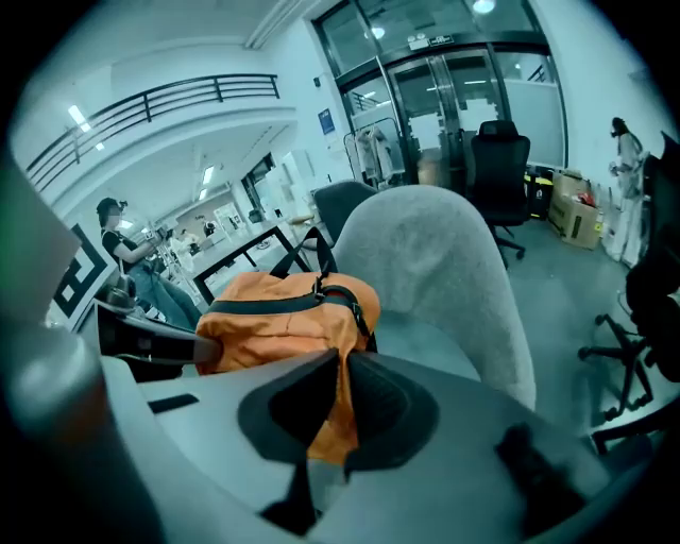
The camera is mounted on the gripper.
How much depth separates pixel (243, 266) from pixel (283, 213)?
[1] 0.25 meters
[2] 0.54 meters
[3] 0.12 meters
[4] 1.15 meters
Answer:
[4]
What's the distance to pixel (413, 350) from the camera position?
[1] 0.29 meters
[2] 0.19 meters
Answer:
[1]
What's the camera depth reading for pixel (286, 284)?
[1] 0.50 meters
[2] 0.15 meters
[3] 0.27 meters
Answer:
[2]
